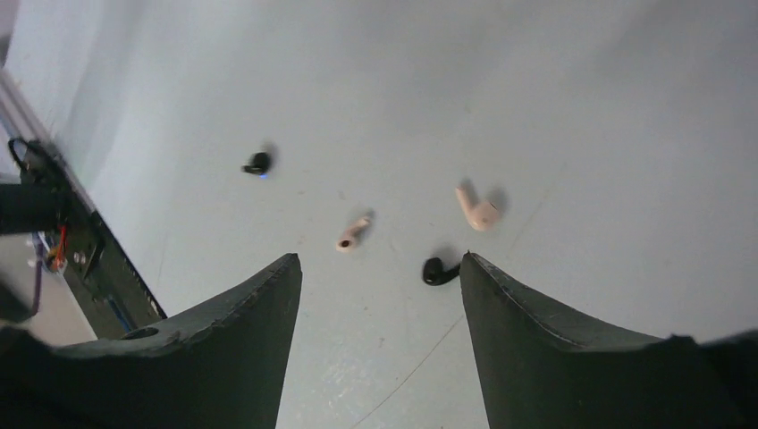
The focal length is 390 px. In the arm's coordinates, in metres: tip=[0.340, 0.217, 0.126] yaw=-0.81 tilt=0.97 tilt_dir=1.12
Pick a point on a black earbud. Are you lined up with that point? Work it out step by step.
Black earbud: pixel (435, 276)
Spot straight below the gripper: (458, 242)
Offset right in the picture ≈ -0.013 m
Offset up in the picture ≈ -0.021 m
Picture right, in the arm's axes = (cos(yaw), sin(yaw)) = (cos(-0.81), sin(-0.81)) = (0.689, -0.724)
Picture up, in the arm's axes = (-sin(yaw), cos(yaw)) = (0.724, 0.689)
Move = offset right * picture right + offset up * picture up = -0.013 * (0.689, -0.724) + (-0.021) * (0.724, 0.689) = (-0.024, -0.005) m
New position = tip + move = (0.340, 0.217) + (-0.024, -0.005) = (0.316, 0.212) m
Distance to move = sqrt((-0.024)^2 + (-0.005)^2) = 0.025 m
Lined up (within 0.02 m)? 0.025 >= 0.02, so no
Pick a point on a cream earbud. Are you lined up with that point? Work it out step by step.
Cream earbud: pixel (483, 214)
Spot straight below the gripper: (458, 242)
Offset right in the picture ≈ 0.016 m
Offset up in the picture ≈ 0.018 m
Picture right, in the arm's axes = (cos(yaw), sin(yaw)) = (cos(-0.81), sin(-0.81)) = (0.689, -0.724)
Picture up, in the arm's axes = (-sin(yaw), cos(yaw)) = (0.724, 0.689)
Move = offset right * picture right + offset up * picture up = 0.016 * (0.689, -0.724) + 0.018 * (0.724, 0.689) = (0.024, 0.001) m
New position = tip + move = (0.340, 0.217) + (0.024, 0.001) = (0.364, 0.218) m
Distance to move = sqrt(0.024^2 + 0.001^2) = 0.024 m
Lined up (within 0.02 m)? 0.024 >= 0.02, so no
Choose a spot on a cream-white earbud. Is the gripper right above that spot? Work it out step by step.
Cream-white earbud: pixel (349, 240)
Spot straight below the gripper: (458, 242)
Offset right in the picture ≈ -0.076 m
Offset up in the picture ≈ 0.000 m
Picture right, in the arm's axes = (cos(yaw), sin(yaw)) = (cos(-0.81), sin(-0.81)) = (0.689, -0.724)
Picture up, in the arm's axes = (-sin(yaw), cos(yaw)) = (0.724, 0.689)
Move = offset right * picture right + offset up * picture up = -0.076 * (0.689, -0.724) + 0.000 * (0.724, 0.689) = (-0.052, 0.055) m
New position = tip + move = (0.340, 0.217) + (-0.052, 0.055) = (0.288, 0.272) m
Distance to move = sqrt((-0.052)^2 + 0.055^2) = 0.076 m
Lined up (within 0.02 m)? 0.076 >= 0.02, so no
